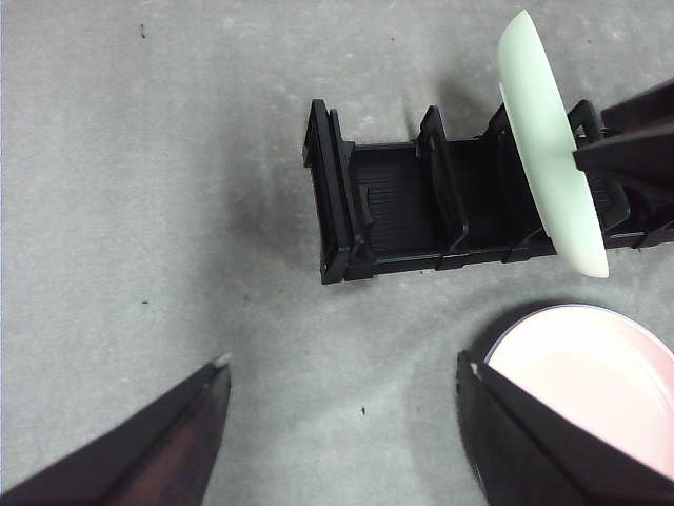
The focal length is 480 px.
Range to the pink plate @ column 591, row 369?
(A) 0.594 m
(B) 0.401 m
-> B
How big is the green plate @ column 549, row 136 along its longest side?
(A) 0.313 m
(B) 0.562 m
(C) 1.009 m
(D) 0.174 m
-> D
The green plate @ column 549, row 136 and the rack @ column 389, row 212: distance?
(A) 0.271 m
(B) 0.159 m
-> B
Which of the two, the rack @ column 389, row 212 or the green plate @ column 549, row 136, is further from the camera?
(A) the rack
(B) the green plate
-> A
